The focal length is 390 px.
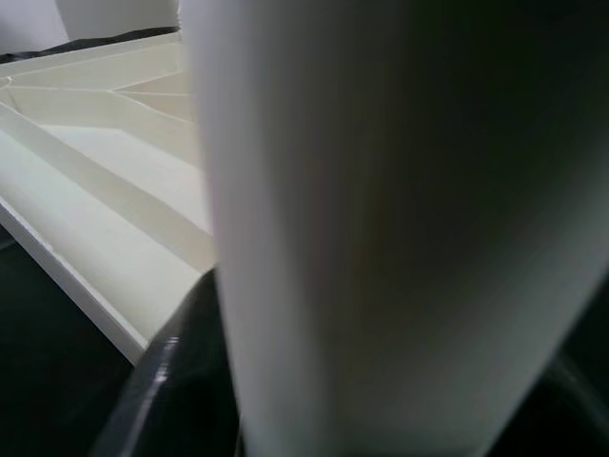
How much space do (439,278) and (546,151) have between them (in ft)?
0.070

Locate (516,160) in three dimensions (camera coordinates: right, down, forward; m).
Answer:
(0.027, -0.008, 0.048)

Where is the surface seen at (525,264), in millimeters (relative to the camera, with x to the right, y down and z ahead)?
(32, 6, 56)

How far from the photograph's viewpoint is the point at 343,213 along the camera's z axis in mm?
51

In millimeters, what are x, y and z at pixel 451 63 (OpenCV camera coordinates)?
(16, -18, 43)

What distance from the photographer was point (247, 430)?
0.066 metres

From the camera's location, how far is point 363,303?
0.055 m

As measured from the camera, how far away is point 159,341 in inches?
2.46

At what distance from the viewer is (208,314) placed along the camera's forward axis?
0.216 feet

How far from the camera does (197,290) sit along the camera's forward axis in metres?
0.071

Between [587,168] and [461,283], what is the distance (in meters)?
0.024

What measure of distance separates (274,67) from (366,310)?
3.5 cm

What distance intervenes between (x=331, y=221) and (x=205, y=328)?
2.9 centimetres

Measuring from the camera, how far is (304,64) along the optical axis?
0.147 feet

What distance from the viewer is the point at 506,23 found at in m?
0.041

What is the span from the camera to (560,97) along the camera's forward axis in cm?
4.7
